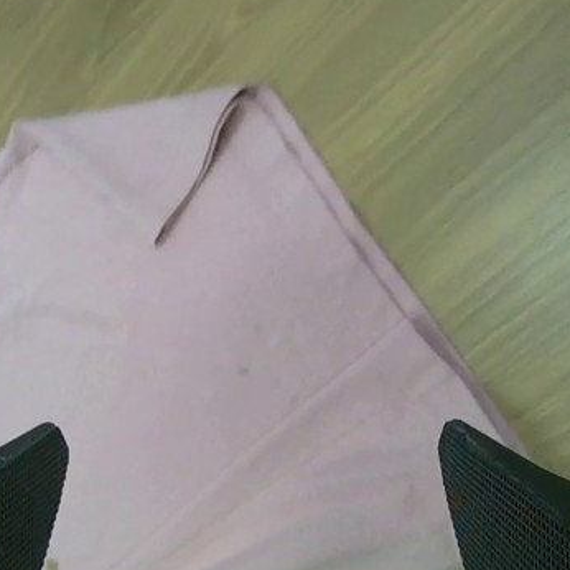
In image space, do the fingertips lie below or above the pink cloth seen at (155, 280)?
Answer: below
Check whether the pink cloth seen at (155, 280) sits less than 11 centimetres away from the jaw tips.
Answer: no
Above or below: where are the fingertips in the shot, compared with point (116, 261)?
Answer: below
